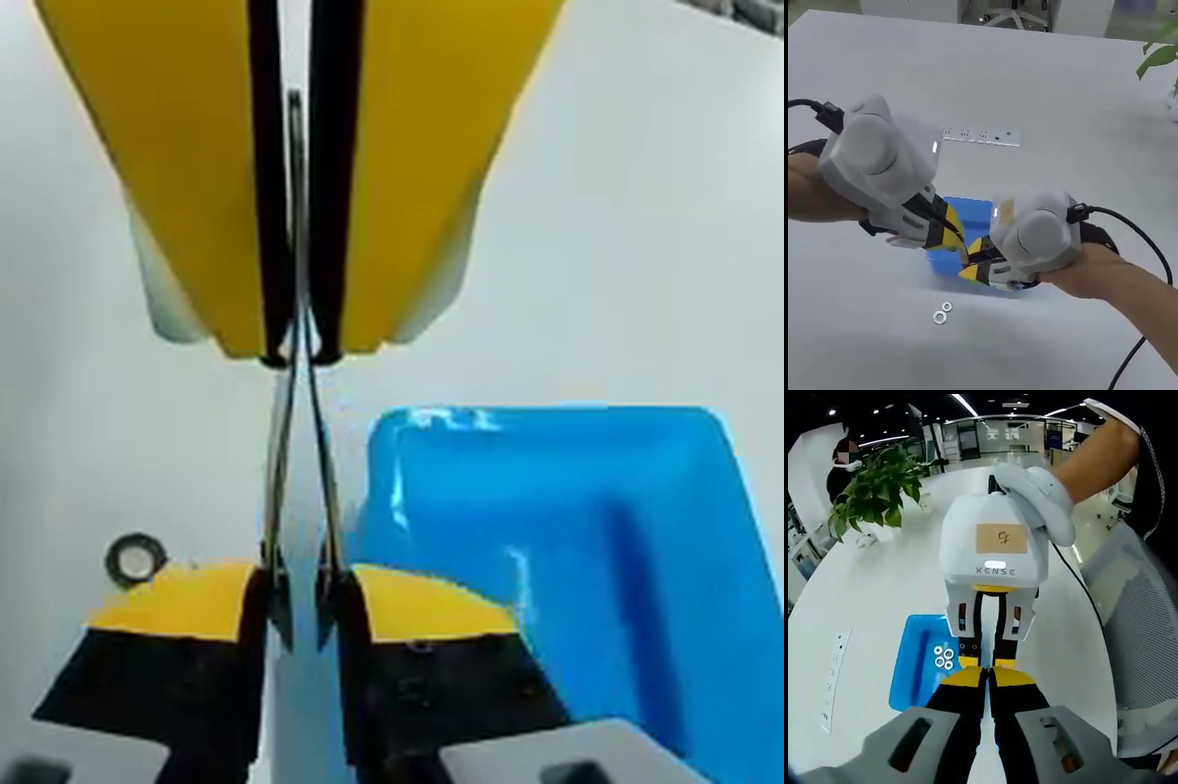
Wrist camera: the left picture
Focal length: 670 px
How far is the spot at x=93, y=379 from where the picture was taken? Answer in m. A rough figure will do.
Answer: Approx. 0.22 m.
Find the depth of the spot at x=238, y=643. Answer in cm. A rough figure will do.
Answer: Approx. 8 cm.
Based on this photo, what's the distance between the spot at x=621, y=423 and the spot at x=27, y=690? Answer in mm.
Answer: Approx. 194 mm.
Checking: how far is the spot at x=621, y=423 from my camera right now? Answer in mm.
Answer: Approx. 201 mm.
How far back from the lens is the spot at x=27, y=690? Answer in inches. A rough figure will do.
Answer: Approx. 6 in.
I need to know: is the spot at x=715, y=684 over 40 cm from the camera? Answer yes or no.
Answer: No.
